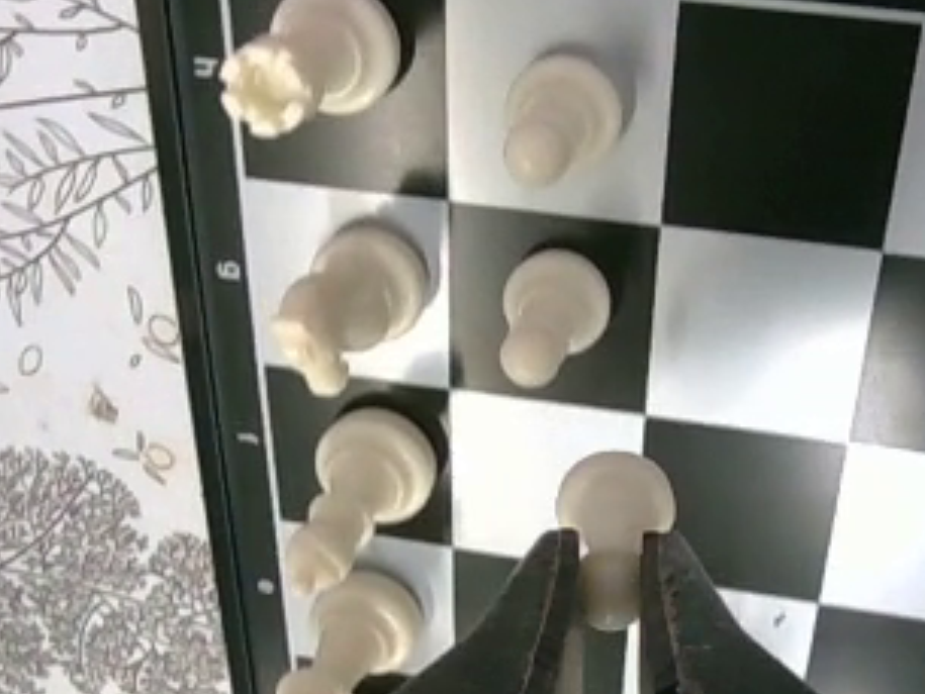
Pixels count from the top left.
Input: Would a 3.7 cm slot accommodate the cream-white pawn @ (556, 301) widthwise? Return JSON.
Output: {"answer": true}
